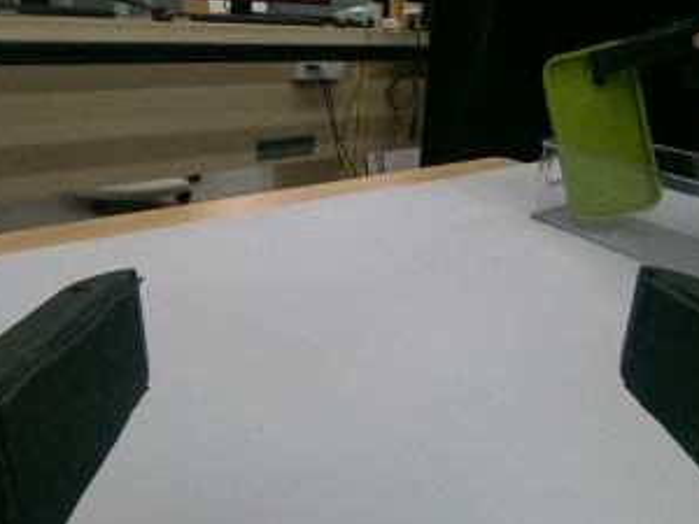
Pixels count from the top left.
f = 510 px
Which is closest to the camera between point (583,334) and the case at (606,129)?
point (583,334)
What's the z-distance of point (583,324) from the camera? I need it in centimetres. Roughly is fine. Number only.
32
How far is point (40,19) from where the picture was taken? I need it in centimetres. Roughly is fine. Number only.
110
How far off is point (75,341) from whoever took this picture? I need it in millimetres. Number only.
68
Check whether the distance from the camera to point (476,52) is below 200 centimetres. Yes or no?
Yes.
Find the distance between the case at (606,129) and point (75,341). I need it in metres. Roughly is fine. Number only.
0.50
